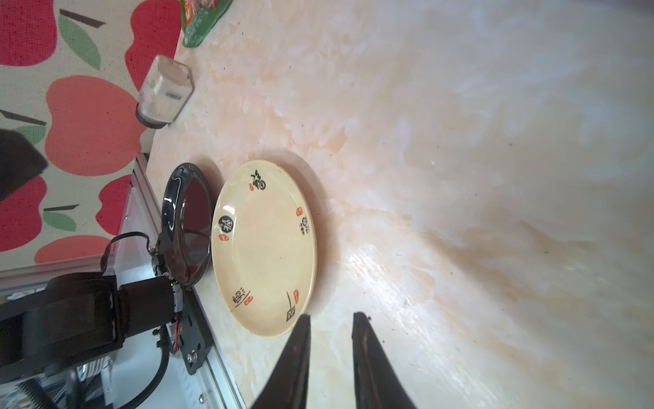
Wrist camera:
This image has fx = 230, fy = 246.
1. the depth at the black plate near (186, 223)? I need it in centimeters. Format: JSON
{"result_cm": 31}
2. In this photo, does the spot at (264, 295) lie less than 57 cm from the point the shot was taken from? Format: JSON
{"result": true}
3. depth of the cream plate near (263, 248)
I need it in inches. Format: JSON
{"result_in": 9}
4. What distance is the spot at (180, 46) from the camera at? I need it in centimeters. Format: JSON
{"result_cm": 37}
